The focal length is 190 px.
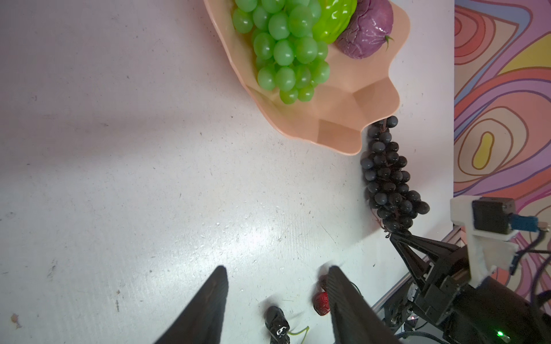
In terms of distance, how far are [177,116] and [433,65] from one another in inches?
20.98

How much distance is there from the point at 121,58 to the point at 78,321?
0.198 metres

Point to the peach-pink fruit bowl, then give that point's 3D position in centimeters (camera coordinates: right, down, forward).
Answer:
(343, 110), at (8.5, -7.0, 24.4)

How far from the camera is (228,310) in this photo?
21.7cm

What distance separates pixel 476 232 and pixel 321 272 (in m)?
0.189

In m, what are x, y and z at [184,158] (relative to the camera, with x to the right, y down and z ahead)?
(-0.087, -0.010, 0.182)

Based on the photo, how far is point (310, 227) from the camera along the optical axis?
27.1 centimetres

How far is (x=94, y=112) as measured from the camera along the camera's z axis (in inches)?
5.80

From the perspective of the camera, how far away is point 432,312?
0.233m

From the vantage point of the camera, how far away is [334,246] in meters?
0.300

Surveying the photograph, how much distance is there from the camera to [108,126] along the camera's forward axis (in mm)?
152

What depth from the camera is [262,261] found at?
0.235 metres

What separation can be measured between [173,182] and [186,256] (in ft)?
0.231

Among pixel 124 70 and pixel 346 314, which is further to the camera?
pixel 124 70

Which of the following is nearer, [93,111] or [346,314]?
[346,314]

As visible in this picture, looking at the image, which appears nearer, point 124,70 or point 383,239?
point 124,70

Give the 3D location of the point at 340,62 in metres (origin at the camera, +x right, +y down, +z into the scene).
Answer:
(0.085, -0.131, 0.253)

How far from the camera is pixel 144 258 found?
17.1 centimetres
